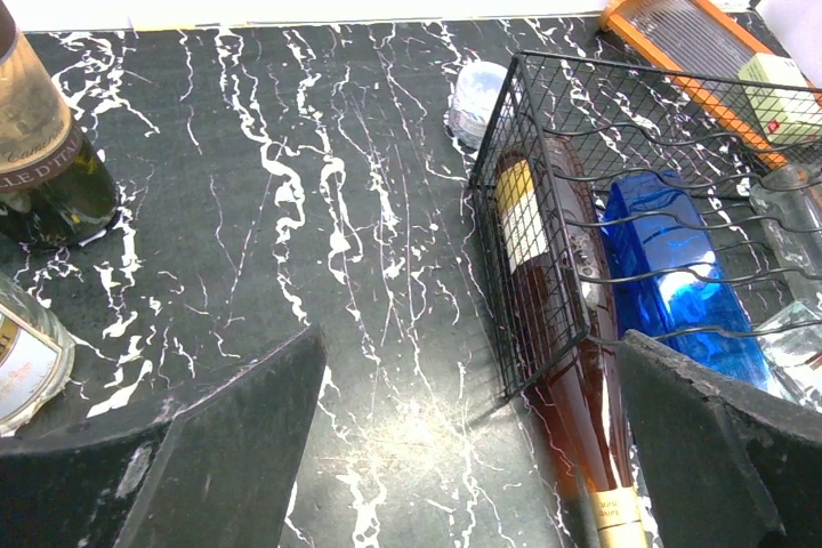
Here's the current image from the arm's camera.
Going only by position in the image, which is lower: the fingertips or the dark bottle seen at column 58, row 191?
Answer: In the image, the fingertips appear lower than the dark bottle seen at column 58, row 191.
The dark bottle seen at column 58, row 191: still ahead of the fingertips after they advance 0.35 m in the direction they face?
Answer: no
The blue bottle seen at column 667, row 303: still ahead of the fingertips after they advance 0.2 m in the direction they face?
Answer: no
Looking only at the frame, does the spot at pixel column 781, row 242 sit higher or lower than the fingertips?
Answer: The spot at pixel column 781, row 242 is higher in the frame.
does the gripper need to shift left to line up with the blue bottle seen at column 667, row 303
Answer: no
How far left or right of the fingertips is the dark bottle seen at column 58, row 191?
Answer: To line the gripper up with the dark bottle seen at column 58, row 191, it needs to move 0.25 m to the left.
